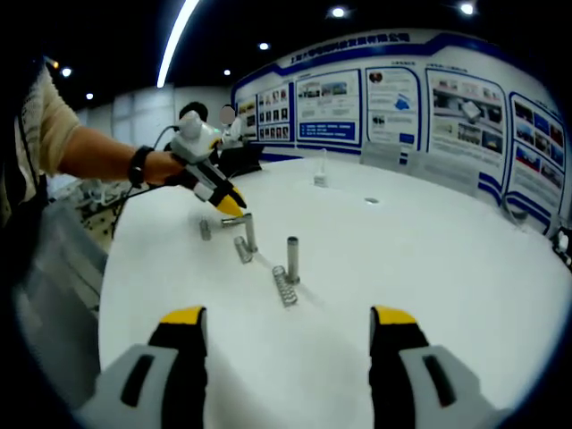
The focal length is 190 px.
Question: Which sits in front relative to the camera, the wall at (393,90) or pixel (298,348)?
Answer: Pixel (298,348).

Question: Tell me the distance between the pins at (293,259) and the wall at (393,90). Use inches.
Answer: Around 88.9 inches.

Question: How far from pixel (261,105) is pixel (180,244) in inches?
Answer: Around 149.9 inches.

